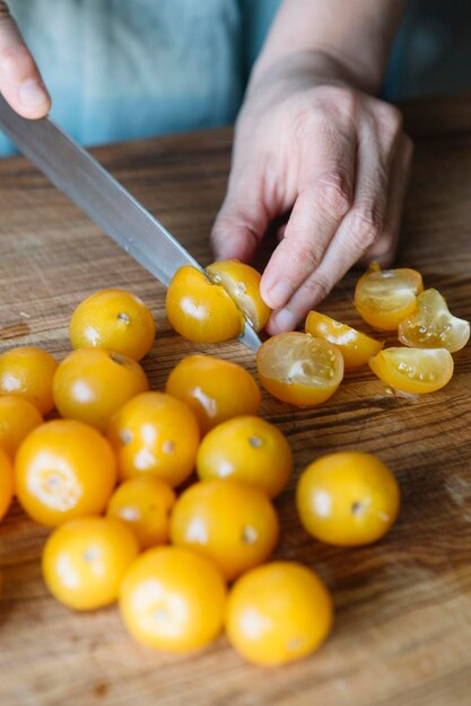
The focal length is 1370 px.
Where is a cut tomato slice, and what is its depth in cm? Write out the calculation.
Pixel: (299, 368)
Endpoints: (256, 358), (341, 378)
Size in the image = √((341 − 256)² + (378 − 358)²) = 87 px
Actual size ≈ 2.5 cm
Depth = focal length × actual size ÷ size in the image = 1370 × 2.5 ÷ 87 = 39.4 cm
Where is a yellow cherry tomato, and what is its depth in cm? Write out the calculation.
Pixel: (63, 471)
Endpoints: (33, 519), (94, 429)
Size in the image = √((94 − 33)² + (519 − 429)²) = 109 px
Actual size ≈ 2.8 cm
Depth = focal length × actual size ÷ size in the image = 1370 × 2.8 ÷ 109 = 35.2 cm
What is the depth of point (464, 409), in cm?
40.4
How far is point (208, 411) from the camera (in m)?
0.377
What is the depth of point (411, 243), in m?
0.484
